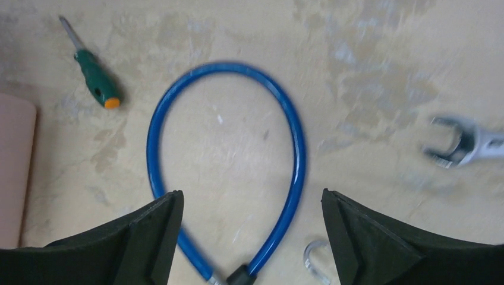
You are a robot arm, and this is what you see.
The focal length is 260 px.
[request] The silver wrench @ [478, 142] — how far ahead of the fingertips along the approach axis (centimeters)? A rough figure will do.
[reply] 6cm
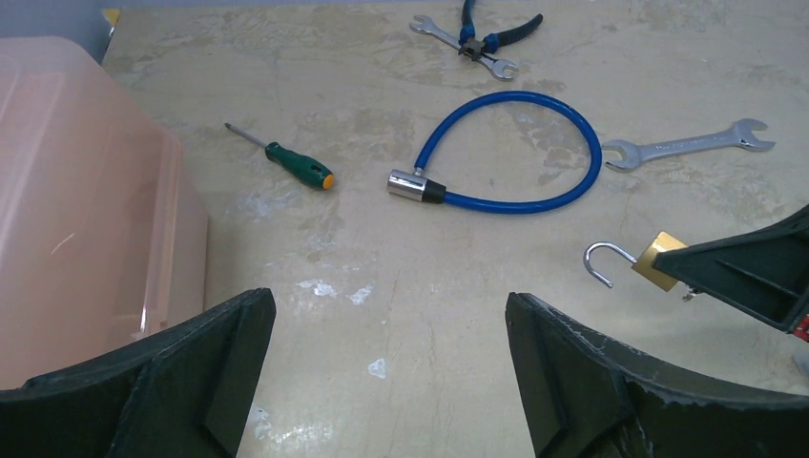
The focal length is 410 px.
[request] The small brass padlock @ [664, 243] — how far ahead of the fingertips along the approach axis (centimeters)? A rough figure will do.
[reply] 12cm
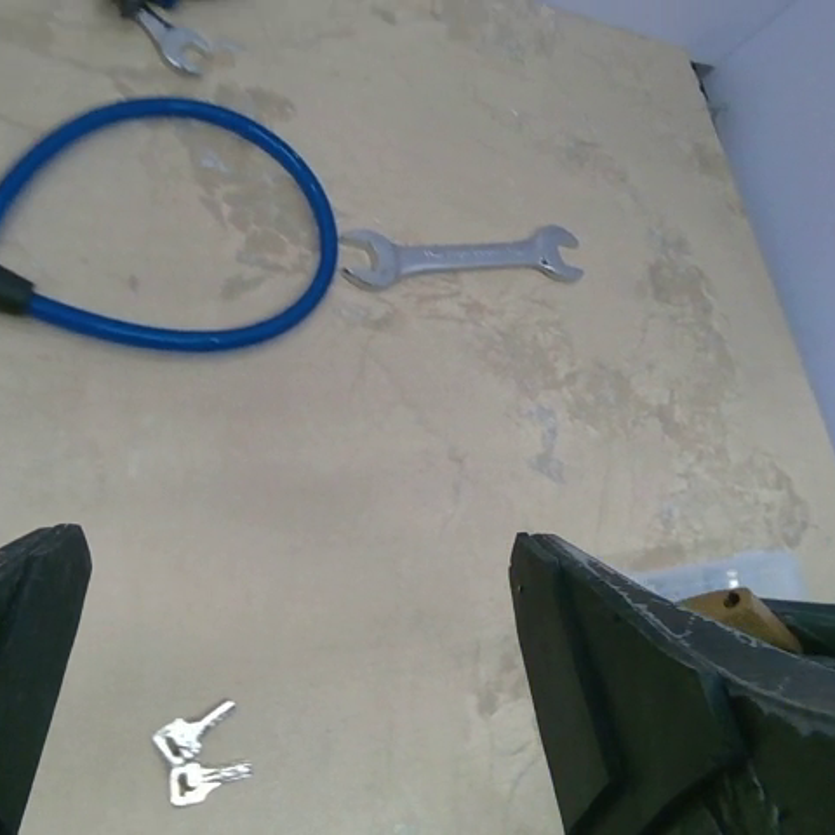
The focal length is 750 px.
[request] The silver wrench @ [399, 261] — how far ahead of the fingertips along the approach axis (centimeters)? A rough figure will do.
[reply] 35cm
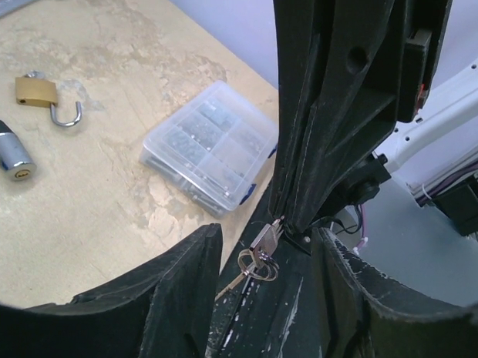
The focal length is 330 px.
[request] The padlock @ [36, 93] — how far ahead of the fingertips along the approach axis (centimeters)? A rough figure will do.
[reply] 23cm
